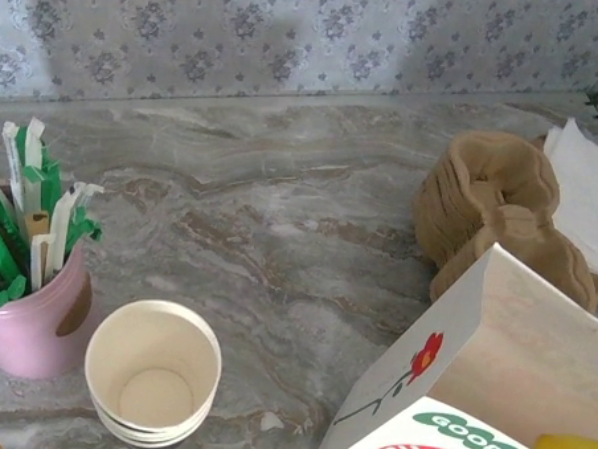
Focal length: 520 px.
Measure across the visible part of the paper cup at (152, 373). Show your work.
Real size ≈ 9.1 cm
Edge pixels: (152, 301), (152, 437)
Size in pixels = 437 - 301 = 136 px
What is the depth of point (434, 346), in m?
0.308
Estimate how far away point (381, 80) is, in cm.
74.1
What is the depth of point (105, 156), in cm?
61.4
